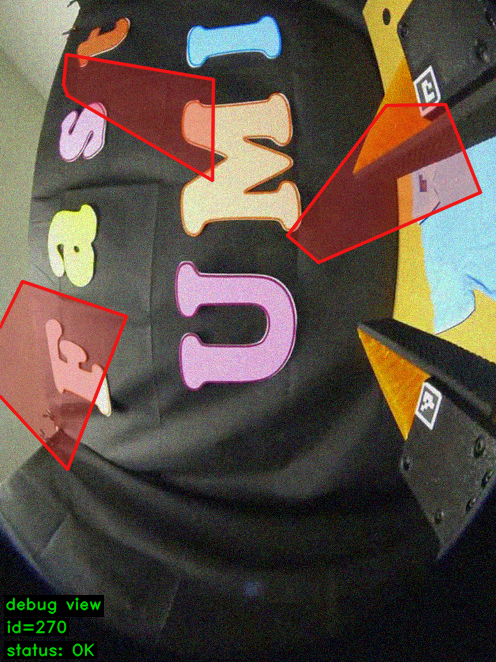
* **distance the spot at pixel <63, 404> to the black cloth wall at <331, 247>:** 1.242 m
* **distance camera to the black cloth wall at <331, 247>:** 0.568 m
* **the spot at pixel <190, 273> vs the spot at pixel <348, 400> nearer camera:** the spot at pixel <190, 273>
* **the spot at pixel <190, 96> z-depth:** 0.470 m
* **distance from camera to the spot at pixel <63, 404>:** 0.900 m
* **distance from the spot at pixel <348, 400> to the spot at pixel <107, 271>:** 0.814 m
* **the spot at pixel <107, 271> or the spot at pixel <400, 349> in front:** the spot at pixel <400, 349>
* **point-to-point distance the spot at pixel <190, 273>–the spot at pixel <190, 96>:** 0.434 m
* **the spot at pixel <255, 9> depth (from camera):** 0.341 m
